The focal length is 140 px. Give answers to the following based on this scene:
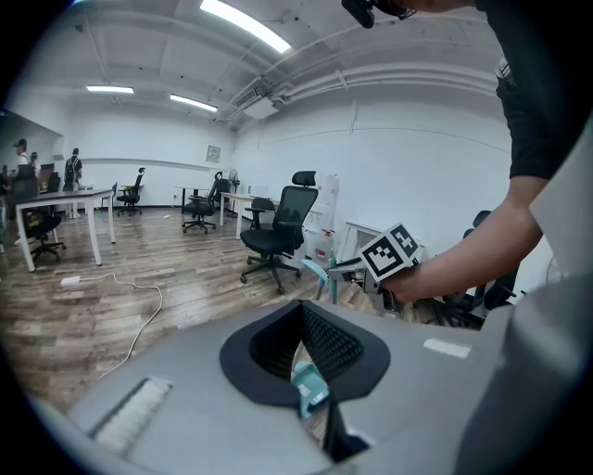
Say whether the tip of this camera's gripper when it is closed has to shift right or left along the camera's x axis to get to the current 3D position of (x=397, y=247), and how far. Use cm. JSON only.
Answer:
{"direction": "right", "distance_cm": 14.9}

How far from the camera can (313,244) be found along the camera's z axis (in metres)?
2.07

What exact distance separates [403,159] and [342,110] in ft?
4.39

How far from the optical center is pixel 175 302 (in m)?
0.82

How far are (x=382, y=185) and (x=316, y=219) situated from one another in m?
1.04

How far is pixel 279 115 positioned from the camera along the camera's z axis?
108.16 inches

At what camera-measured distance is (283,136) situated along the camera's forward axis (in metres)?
2.70

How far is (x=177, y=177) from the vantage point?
3373mm

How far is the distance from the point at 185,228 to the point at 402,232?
9.514ft

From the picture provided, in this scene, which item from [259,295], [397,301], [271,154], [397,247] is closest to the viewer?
[397,247]

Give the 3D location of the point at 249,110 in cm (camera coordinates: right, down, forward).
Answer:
(-115.9, -299.4, 258.5)

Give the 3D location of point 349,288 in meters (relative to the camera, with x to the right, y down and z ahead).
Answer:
(0.609, 0.617, 1.542)

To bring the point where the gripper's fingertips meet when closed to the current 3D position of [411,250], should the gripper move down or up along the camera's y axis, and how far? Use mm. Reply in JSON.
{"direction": "up", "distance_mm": 29}

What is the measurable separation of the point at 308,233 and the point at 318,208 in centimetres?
41.2

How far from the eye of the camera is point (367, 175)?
1766 mm

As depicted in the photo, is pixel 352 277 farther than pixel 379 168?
No

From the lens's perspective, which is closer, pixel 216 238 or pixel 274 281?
pixel 274 281

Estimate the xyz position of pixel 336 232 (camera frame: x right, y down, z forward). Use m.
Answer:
(0.604, -0.055, 2.142)

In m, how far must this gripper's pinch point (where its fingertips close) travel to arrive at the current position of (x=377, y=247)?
0.17

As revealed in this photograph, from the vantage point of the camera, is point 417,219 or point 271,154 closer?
point 417,219

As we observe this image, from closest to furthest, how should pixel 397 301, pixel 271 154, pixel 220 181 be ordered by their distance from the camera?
pixel 397 301 → pixel 271 154 → pixel 220 181

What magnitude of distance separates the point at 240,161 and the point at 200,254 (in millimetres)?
3549

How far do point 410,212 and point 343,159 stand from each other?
4.107 ft

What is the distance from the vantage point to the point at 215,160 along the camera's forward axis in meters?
4.04

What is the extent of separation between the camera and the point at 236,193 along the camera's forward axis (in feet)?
13.56

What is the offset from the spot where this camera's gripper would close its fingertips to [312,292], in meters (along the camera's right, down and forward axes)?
(0.140, 0.527, 1.256)

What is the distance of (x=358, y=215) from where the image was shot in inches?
75.86
